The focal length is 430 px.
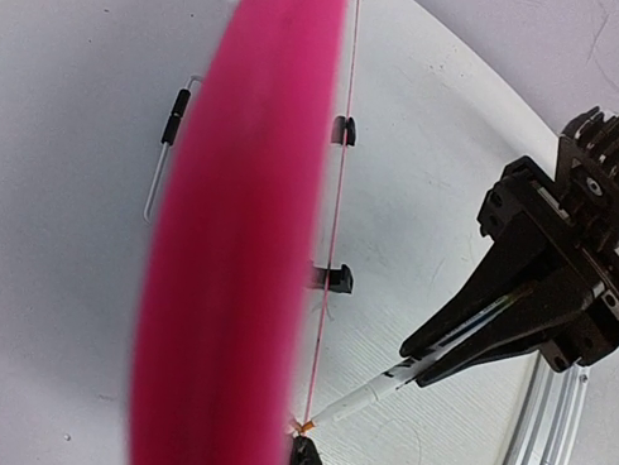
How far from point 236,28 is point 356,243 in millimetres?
272

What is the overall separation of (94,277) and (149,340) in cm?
6.1

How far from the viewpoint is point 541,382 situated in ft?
1.346

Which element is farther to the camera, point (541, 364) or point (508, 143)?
point (508, 143)

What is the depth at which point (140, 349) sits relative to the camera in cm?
26.5

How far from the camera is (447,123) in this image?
531 millimetres

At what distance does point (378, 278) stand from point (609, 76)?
0.586m

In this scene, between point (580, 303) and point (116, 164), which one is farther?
point (116, 164)

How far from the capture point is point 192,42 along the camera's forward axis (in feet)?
1.325

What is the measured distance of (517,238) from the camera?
17.8 centimetres

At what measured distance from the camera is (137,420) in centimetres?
24.6

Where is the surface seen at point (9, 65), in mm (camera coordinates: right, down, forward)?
(-271, -155, 305)

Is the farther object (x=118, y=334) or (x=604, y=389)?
(x=604, y=389)

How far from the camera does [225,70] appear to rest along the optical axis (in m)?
0.405

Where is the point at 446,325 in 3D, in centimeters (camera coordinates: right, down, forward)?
(6.0, 4.0, 17.7)

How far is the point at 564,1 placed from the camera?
54.6 cm

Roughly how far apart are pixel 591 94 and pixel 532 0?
195 millimetres

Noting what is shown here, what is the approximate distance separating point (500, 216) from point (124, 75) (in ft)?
1.094

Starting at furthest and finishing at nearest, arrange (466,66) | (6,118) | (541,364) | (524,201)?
1. (466,66)
2. (541,364)
3. (6,118)
4. (524,201)

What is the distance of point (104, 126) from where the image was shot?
1.060 ft

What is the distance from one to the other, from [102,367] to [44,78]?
0.256 meters

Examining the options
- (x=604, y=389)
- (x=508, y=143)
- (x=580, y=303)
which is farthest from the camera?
(x=508, y=143)

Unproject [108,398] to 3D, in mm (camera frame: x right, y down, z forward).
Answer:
(-131, 110, 246)
